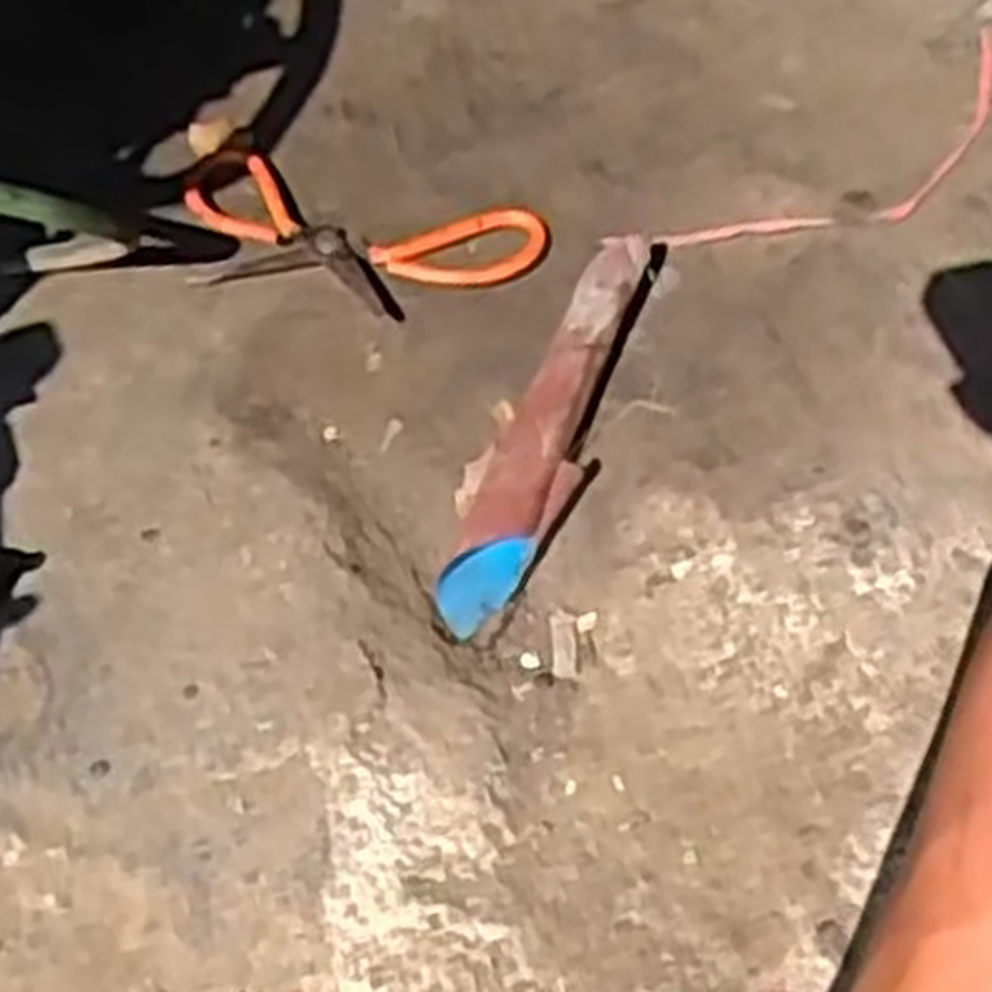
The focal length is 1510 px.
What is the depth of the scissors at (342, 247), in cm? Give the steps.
Edge pixels: (183, 195), (544, 259)
Real size parallel to the image plane ≈ 20.2 cm
Size in the image = √((544 − 183)² + (259 − 195)²) = 367 px
Distance = focal length × real size / size in the image = 1510 × 20.2 / 367 = 83.1 cm
